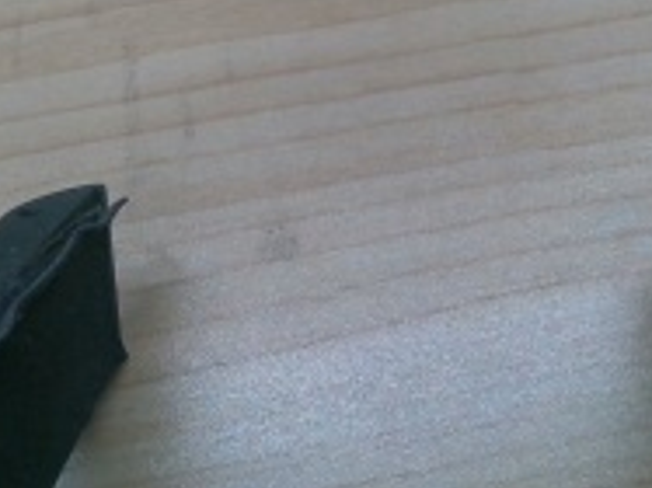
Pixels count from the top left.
1. how far is it the spot at pixel (336, 116) to the spot at pixel (74, 468)
I need it in centimetres.
6.4
2. What is the depth value of the spot at pixel (190, 214), in centimetres?
11.5
3. At what distance from the camera does the spot at pixel (601, 350) appear, in centimetres?
10.5
4. Which object has the greater depth, the spot at pixel (336, 116) or the spot at pixel (74, 468)?
spot at pixel (336, 116)
5. Could you work out the distance between the spot at pixel (190, 214) and the spot at pixel (601, 350), in centimetres?
6.2
6. Where along the depth axis is the spot at pixel (183, 203), counting from the camera, in centimetres?
11.6
